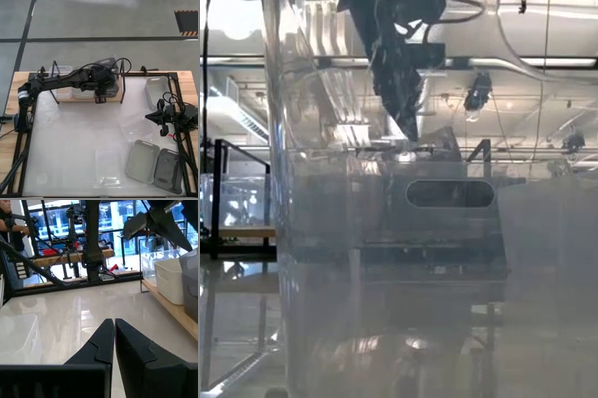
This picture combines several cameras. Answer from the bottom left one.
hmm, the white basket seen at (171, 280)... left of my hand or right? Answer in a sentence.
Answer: Pretty sure it's right.
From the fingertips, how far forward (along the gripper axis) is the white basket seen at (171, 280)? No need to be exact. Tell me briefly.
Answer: Approximately 12 inches.
